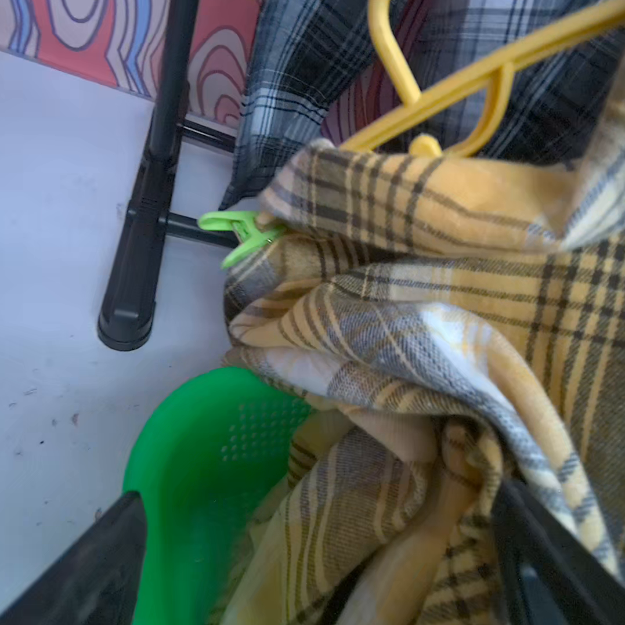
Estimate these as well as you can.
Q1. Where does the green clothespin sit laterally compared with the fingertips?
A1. Maybe 2.5 centimeters left.

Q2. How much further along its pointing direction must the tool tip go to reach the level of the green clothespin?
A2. 10.9 centimeters in the pointing direction.

